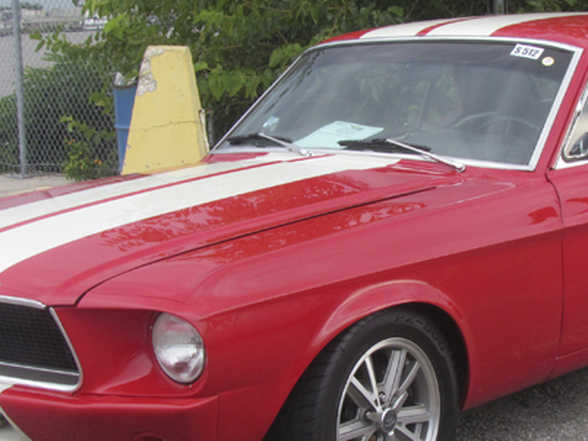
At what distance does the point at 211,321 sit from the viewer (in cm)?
263

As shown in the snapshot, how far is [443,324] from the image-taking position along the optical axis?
3271 mm

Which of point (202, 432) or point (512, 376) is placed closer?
point (202, 432)

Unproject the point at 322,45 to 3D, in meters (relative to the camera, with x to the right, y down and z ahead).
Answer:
(0.12, -0.72, 4.60)

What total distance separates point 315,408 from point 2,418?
0.81 m

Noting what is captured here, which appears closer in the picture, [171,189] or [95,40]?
[171,189]

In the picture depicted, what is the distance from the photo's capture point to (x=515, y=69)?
12.8 feet

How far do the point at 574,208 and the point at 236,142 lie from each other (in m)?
1.47

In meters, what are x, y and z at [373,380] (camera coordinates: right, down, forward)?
(0.22, 0.45, 3.07)

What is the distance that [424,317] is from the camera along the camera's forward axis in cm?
318

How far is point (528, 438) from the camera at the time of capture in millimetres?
3827

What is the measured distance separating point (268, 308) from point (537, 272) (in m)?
1.08

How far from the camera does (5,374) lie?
2.92m

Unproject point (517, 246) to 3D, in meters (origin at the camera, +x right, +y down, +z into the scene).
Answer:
(0.69, 0.08, 3.37)

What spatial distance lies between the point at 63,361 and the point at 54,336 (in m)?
0.07

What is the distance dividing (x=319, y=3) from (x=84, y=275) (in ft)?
14.6

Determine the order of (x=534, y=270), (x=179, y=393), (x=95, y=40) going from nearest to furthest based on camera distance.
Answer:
(x=179, y=393) < (x=534, y=270) < (x=95, y=40)

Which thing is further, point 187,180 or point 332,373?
point 187,180

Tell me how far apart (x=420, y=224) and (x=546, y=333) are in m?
0.67

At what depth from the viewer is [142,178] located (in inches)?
156

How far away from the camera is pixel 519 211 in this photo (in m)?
3.42

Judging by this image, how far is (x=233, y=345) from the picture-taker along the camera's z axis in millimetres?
2680

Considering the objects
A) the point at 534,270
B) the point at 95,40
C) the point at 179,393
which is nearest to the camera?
the point at 179,393
